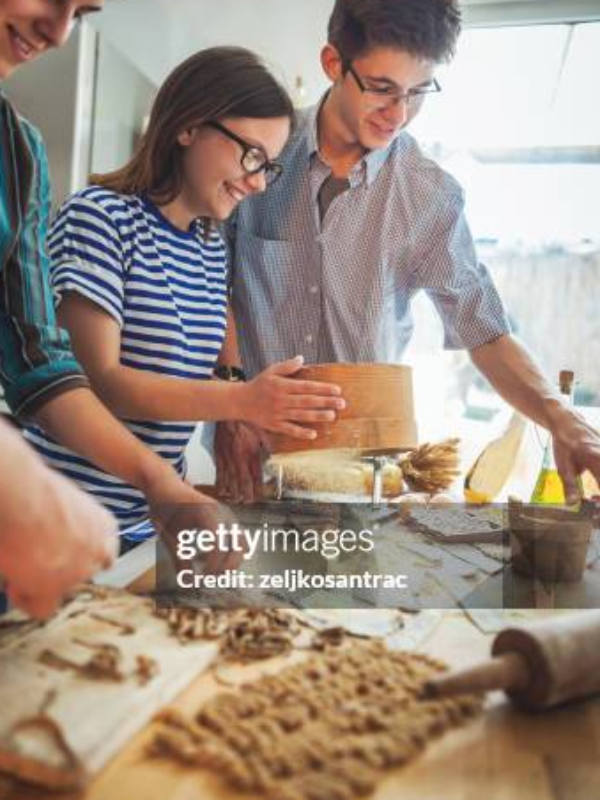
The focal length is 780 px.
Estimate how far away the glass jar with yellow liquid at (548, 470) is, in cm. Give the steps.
Opposite edges: (560, 371), (550, 505)
Real span: about 25.2 cm
Span in pixels = sqrt((560 - 550)^2 + (505 - 371)^2) = 134 px
Depth = focal length * real span / span in pixels = 780 * 25.2 / 134 = 146.7 cm
